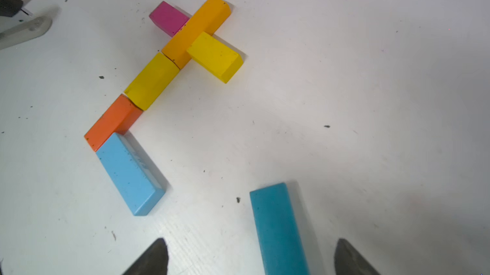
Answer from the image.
Query: For alignment with the long orange block at (122, 114), what lateral step should the arm take?
Result: Roughly 13.7 cm left for the long orange block at (122, 114).
Query: What's the distance from the claw tips to the yellow crossbar block at (209, 52)?
Result: About 19.5 cm straight-line.
Query: Shift needed to aim at the magenta block at (167, 18), excluding any forward motion?
Result: Correction is 10.2 cm left and 8.0 cm up.
Query: Can you tell how far the magenta block at (167, 18) is from the camera?
Result: 27.7 cm.
Query: What is the depth gap between the gripper fingertips and the long orange block at (122, 114), along the approach direction only?
Result: That'd be 15.5 cm.
